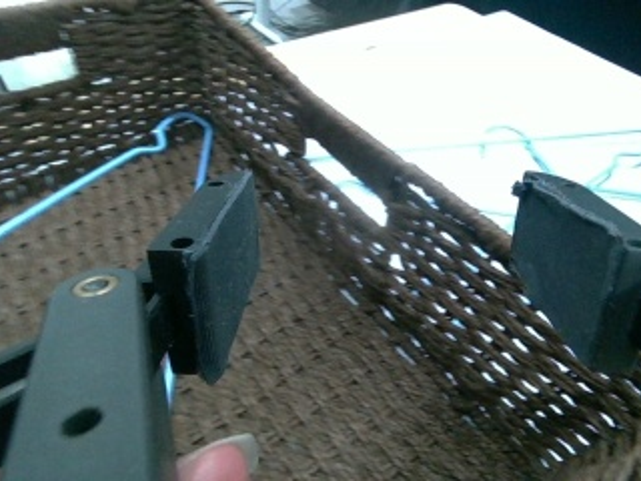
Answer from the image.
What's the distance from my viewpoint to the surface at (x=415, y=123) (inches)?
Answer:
17 in.
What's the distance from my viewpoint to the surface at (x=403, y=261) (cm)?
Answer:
Depth: 23 cm.
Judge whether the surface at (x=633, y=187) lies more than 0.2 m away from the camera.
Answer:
Yep
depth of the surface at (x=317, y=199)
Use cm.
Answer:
28 cm from the camera.
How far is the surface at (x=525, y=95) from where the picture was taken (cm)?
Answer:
Maybe 48 cm.
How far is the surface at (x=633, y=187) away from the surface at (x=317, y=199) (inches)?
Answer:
Close to 13 in.
